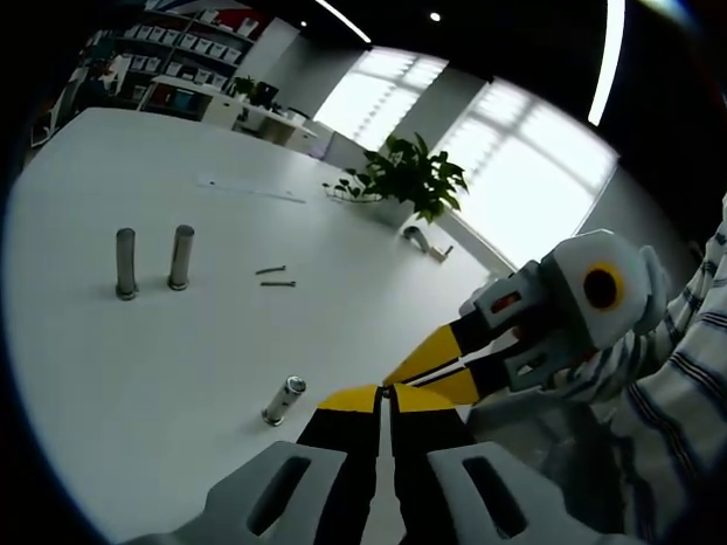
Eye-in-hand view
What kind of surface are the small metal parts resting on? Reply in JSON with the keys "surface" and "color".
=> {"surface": "table", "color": "white"}
What's the depth to the spot at pixel (383, 197)? No need to be exact.
=> 0.79 m, roughly.
What distance separates the point at pixel (407, 178) from the camera? No need to be exact.
=> Approximately 0.84 m.
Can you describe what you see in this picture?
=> Two grippers with yellow tips are over a white table holding a few metal pins and small screw-like pieces, with a leafy green plant, bright windows and shelves beyond.
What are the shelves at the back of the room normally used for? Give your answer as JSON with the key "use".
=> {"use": "storing or displaying items"}
Which is nearer in depth, the spot at pixel (459, 174) or the spot at pixel (302, 115)?
=> The spot at pixel (459, 174).
How far are the spot at pixel (383, 197) and the point at pixel (407, 178) from each other? No need to be exact.
=> I'd say 0.14 m.
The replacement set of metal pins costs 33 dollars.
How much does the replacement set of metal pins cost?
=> 33 dollars
